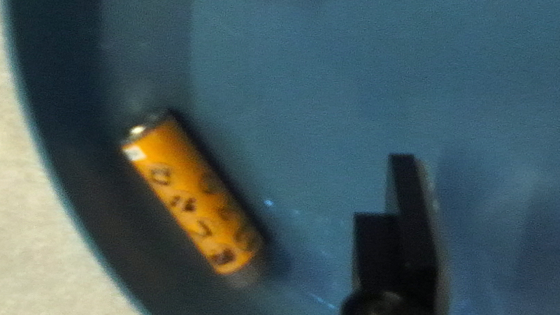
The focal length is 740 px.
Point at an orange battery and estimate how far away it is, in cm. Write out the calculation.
Position in the image: (197, 199)
Endpoints: (141, 124), (246, 267)
Size in pixels = √((246 − 141)² + (267 − 124)²) = 177 px
Actual size ≈ 4.4 cm
Distance = focal length × actual size ÷ size in pixels = 740 × 4.4 ÷ 177 = 18.4 cm
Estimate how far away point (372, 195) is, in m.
0.19
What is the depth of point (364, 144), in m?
0.18
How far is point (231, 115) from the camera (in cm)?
17.9
